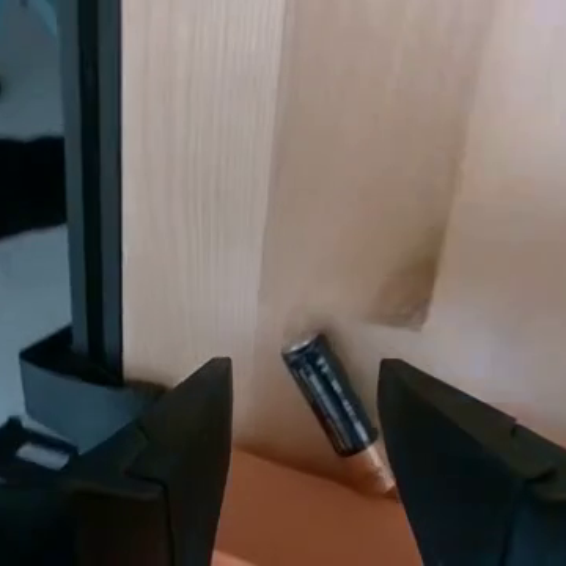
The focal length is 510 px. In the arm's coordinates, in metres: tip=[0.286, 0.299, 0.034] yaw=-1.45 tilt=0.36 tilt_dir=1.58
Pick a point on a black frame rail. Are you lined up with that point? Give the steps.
Black frame rail: at (91, 187)
Going straight down, the gripper lands at: (341, 318)
Offset right in the image ≈ -0.074 m
Offset up in the image ≈ 0.032 m
Image right, in the arm's axes = (cos(yaw), sin(yaw)) = (cos(-1.45), sin(-1.45)) = (0.121, -0.993)
Image up, in the arm's axes = (-sin(yaw), cos(yaw)) = (0.993, 0.121)
Move = offset right × image right + offset up × image up = -0.074 × (0.121, -0.993) + 0.032 × (0.993, 0.121) = (0.023, 0.077) m
Target = tip + move = (0.286, 0.299) + (0.023, 0.077) = (0.309, 0.376) m
Length of the move = √(0.023² + 0.077²) = 0.080 m
Lined up (within 0.02 m)? 0.080 ≥ 0.02, so no
